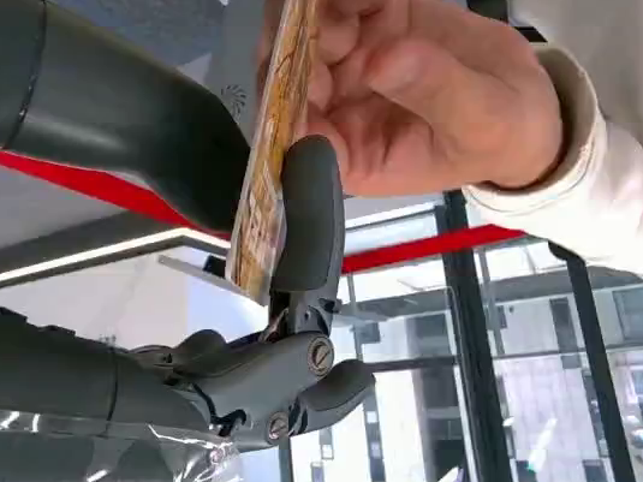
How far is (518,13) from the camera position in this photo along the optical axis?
771 mm

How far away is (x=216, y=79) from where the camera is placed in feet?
4.022

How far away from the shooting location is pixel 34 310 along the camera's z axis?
2.571 m

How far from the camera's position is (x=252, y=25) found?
1.200 meters

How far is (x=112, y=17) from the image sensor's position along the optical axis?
1.539 m

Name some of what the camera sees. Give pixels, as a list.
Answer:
- patterned orange card [275, 148]
